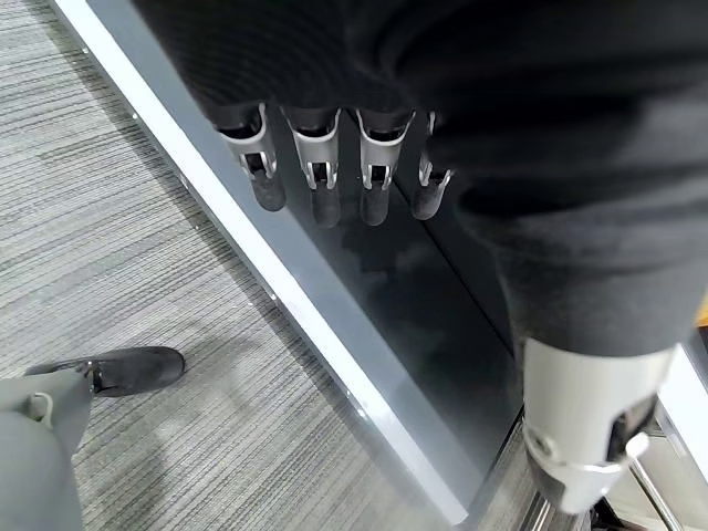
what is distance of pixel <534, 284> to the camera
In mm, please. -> 62 mm.
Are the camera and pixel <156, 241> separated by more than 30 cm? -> Yes.
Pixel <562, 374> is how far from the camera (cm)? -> 7 cm.
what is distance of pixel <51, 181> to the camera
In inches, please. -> 19 in.
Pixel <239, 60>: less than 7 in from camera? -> Yes.
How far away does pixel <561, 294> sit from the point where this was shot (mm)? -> 59 mm.
